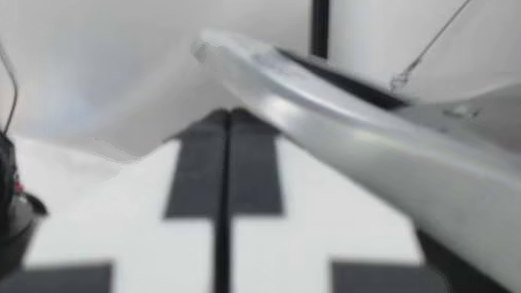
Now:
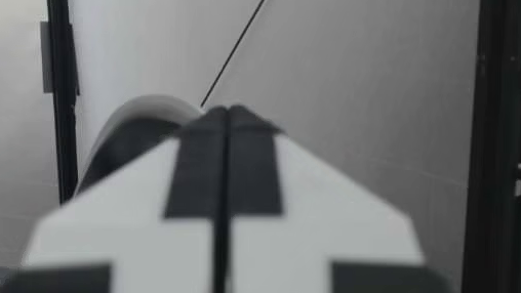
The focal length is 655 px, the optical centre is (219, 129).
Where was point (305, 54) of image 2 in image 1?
out of view
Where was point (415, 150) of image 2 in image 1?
out of view
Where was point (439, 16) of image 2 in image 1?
out of view
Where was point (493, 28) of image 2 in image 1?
out of view
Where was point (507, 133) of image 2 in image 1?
out of view
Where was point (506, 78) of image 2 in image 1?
out of view
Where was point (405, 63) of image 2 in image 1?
out of view
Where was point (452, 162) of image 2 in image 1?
out of view
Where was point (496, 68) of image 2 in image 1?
out of view
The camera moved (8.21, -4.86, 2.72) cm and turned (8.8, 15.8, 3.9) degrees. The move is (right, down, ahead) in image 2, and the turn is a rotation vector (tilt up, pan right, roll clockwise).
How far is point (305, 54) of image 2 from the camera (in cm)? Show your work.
Same point in image 1: out of view, so can't triangulate
Estimated depth ≈ 43.3 cm
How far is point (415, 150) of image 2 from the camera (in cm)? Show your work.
Same point in image 1: out of view, so can't triangulate
Estimated depth ≈ 35.6 cm
